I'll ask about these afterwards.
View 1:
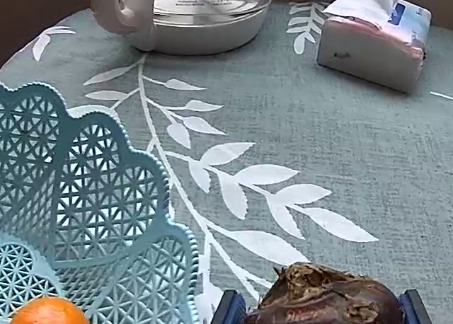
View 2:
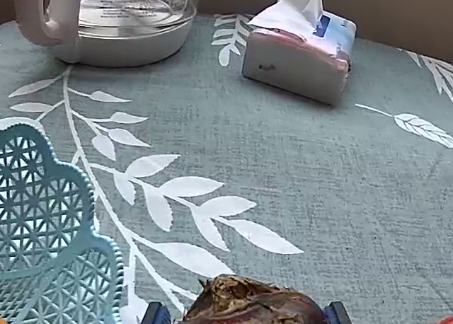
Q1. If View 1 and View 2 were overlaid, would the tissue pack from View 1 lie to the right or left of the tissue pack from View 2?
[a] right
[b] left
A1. a

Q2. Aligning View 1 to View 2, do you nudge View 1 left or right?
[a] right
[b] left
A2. b

